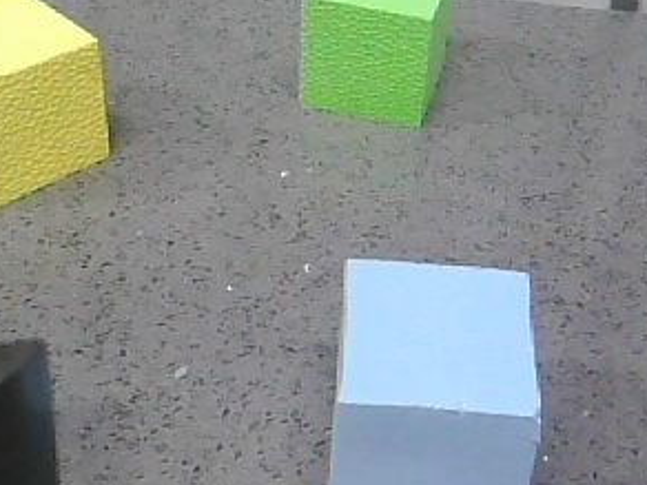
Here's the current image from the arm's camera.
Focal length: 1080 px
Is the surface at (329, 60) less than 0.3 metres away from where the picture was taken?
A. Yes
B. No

B. No

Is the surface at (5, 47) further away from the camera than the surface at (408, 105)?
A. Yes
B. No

B. No

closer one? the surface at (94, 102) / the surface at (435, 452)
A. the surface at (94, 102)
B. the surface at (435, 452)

B. the surface at (435, 452)

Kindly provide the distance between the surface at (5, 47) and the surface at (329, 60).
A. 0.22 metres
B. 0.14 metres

B. 0.14 metres

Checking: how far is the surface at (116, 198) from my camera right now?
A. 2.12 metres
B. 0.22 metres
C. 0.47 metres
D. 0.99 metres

C. 0.47 metres

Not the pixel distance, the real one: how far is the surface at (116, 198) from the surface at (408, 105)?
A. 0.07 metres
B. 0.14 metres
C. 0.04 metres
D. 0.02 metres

B. 0.14 metres

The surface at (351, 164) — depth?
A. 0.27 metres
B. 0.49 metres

B. 0.49 metres

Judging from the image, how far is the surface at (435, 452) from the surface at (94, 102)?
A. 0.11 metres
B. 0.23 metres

B. 0.23 metres

